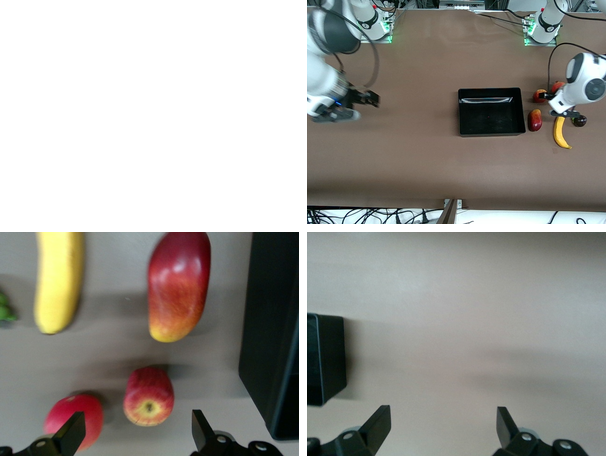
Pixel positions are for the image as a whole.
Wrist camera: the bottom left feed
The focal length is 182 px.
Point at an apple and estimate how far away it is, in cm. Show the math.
Pixel: (148, 396)
Opposite edges: (149, 367), (149, 426)
Apparent size = 426 − 367 = 59 px
True size ≈ 7.5 cm
Depth = focal length × true size / apparent size = 182 × 7.5 / 59 = 23.1 cm
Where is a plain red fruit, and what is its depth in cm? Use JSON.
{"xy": [93, 413], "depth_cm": 25.6}
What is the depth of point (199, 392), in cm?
28.6
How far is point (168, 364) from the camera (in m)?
0.266
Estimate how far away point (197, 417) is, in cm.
13.3
